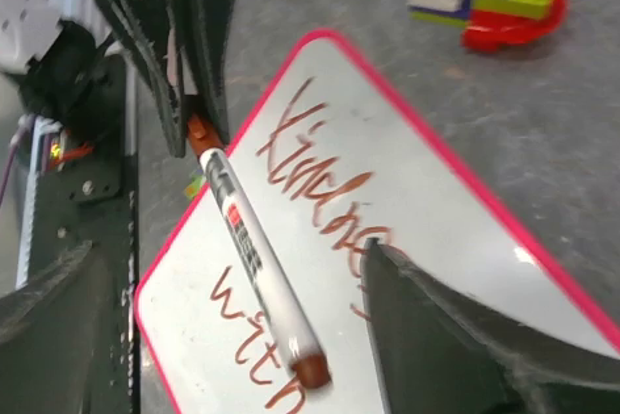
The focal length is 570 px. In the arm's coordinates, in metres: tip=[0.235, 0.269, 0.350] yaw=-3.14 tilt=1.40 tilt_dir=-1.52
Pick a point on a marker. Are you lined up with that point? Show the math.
Marker: pixel (292, 331)
Going straight down, the gripper lands at: (252, 282)
Offset right in the image ~ 0.011 m
Offset up in the image ~ -0.016 m
Image right, in the arm's axes = (cos(yaw), sin(yaw)) = (cos(-3.14), sin(-3.14)) = (-1.000, -0.002)
Image up, in the arm's axes = (-sin(yaw), cos(yaw)) = (0.002, -1.000)
Move = offset right * image right + offset up * image up = 0.011 * (-1.000, -0.002) + (-0.016) * (0.002, -1.000) = (-0.011, 0.016) m
Target = tip + move = (0.235, 0.269) + (-0.011, 0.016) = (0.224, 0.285) m
Length of the move = sqrt((-0.011)**2 + 0.016**2) = 0.019 m
Lined up (within 0.02 m)? 0.019 < 0.02, so yes
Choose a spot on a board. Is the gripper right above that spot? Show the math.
Board: pixel (354, 176)
Going straight down, the gripper lands at: (252, 282)
Offset right in the image ~ 0.030 m
Offset up in the image ~ 0.110 m
Image right, in the arm's axes = (cos(yaw), sin(yaw)) = (cos(-3.14), sin(-3.14)) = (-1.000, -0.002)
Image up, in the arm's axes = (-sin(yaw), cos(yaw)) = (0.002, -1.000)
Move = offset right * image right + offset up * image up = 0.030 * (-1.000, -0.002) + 0.110 * (0.002, -1.000) = (-0.030, -0.110) m
Target = tip + move = (0.235, 0.269) + (-0.030, -0.110) = (0.205, 0.159) m
Length of the move = sqrt((-0.030)**2 + (-0.110)**2) = 0.114 m
Lined up (within 0.02 m)? 0.114 >= 0.02, so no
